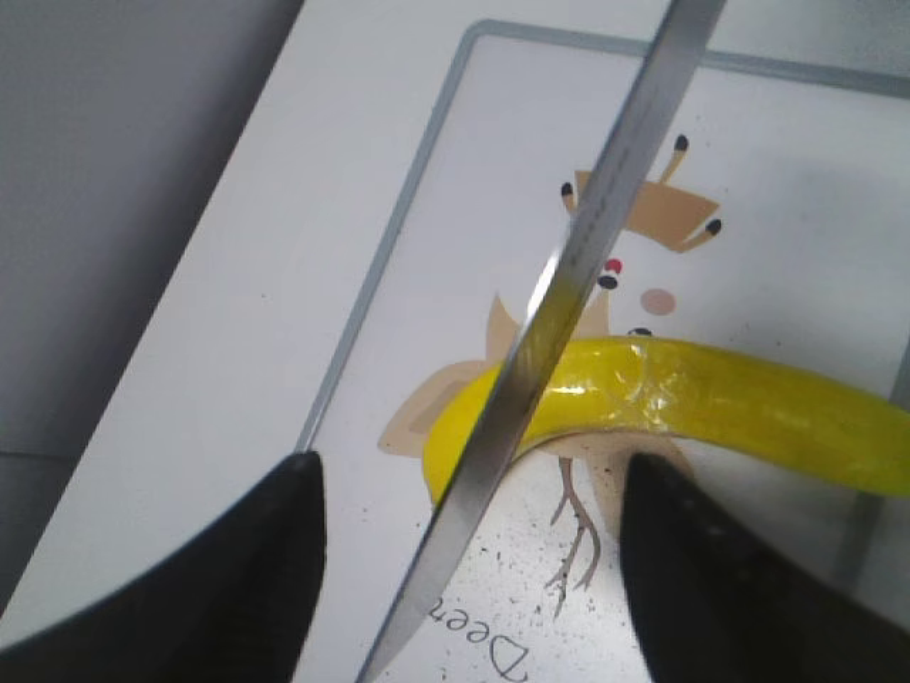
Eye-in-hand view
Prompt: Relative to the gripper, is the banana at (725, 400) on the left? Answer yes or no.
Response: no

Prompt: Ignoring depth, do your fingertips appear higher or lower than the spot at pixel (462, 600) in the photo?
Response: higher

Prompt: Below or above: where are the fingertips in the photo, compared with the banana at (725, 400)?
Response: below

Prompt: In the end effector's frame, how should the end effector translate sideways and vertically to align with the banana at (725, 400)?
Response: 8.7 centimetres to the right and 3.4 centimetres down

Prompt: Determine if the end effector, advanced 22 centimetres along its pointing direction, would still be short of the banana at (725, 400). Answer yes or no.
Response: no

